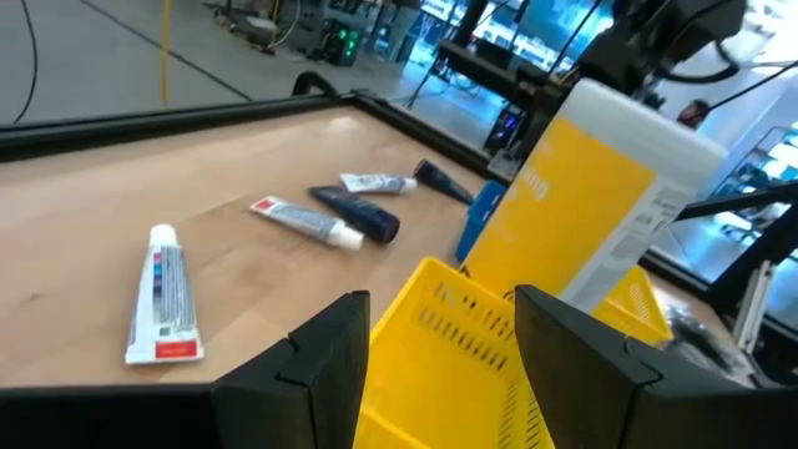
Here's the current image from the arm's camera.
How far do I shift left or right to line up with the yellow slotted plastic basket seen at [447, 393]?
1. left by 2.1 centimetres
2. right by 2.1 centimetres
2

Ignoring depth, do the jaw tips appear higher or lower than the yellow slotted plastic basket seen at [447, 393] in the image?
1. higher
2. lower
1

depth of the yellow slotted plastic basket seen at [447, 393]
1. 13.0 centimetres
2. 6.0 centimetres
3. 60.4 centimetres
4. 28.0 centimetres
4

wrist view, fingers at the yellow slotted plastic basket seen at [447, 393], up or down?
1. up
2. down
2

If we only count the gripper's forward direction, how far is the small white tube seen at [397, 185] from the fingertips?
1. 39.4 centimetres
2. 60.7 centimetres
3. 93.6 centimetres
1

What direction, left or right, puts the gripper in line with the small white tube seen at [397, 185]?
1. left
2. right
1

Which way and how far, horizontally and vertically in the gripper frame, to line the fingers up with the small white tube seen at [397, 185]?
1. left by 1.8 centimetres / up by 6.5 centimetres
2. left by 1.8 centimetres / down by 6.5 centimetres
2

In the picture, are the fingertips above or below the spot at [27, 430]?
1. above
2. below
1

